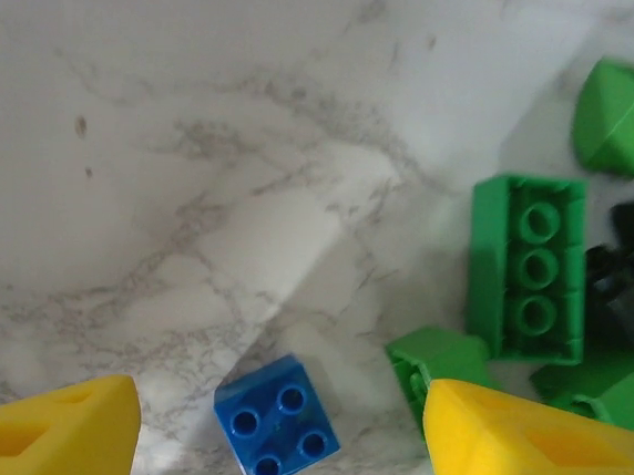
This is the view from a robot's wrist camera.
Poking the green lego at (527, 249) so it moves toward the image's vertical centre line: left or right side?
right

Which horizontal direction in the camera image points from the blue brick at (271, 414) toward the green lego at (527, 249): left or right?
right

